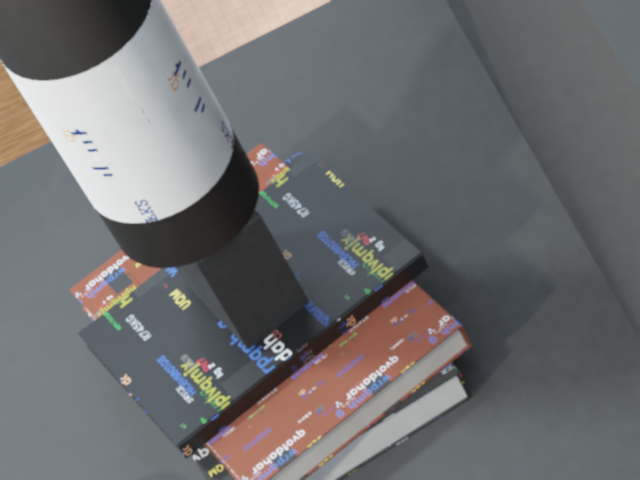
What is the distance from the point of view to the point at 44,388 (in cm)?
152.9

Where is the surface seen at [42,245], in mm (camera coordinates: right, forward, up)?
(-183, 1613, -4)

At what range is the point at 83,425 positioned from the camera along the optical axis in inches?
58.95

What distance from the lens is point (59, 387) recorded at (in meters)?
1.525

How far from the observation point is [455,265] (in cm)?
147.5

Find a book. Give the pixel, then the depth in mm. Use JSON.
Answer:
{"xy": [207, 358], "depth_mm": 1417}

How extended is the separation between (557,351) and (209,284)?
20.5cm

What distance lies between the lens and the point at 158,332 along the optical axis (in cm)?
144.3

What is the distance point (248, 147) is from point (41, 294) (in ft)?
0.542

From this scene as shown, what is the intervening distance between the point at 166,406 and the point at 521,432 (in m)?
0.203

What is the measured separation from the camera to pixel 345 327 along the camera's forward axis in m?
1.408

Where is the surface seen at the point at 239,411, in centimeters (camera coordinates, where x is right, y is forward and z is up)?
(-4.6, 139.5, -9.8)

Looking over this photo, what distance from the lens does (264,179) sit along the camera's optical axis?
151.4 centimetres

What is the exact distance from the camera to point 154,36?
4.144 ft

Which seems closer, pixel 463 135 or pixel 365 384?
pixel 365 384

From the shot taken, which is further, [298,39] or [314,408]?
[298,39]

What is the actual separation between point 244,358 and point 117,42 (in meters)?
0.242

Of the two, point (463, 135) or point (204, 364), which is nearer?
point (204, 364)
